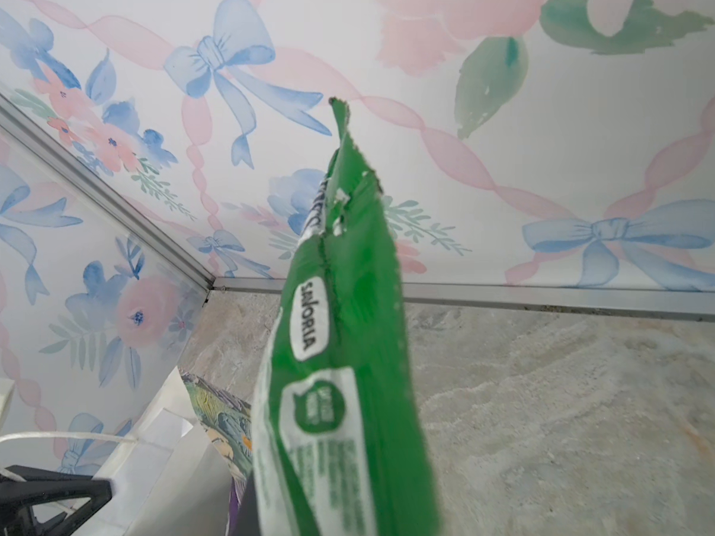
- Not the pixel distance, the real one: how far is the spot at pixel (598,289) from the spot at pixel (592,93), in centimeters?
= 23.6
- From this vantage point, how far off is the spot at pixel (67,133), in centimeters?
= 54.2
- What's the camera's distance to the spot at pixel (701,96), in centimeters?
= 31.7
